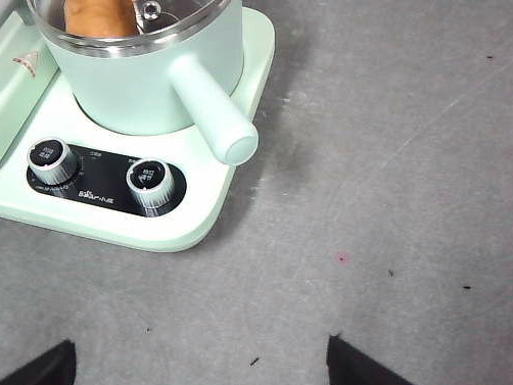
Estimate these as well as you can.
Q: Looking at the picture, is the potato at 99,15 to the right or to the left of the fingertips?
A: left
Q: From the pot at 145,77, which vertical direction in the image leads to the potato at 99,15? Say up or down.
A: up
Q: Hey, can you tell whether the pot at 145,77 is left or right of the gripper in this picture?
A: left
